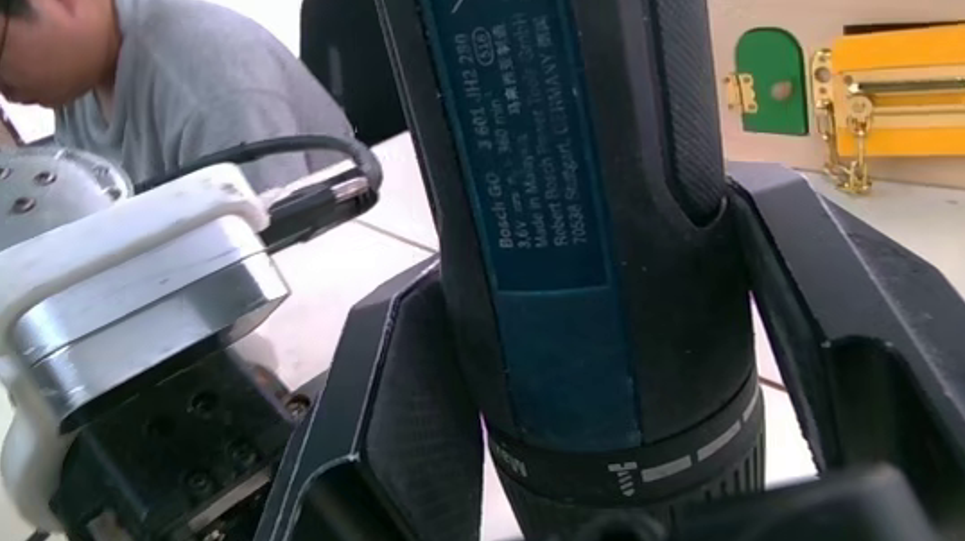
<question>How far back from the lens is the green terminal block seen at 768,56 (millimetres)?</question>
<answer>Approximately 442 millimetres.</answer>
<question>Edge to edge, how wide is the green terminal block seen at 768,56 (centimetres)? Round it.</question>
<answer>4 centimetres</answer>
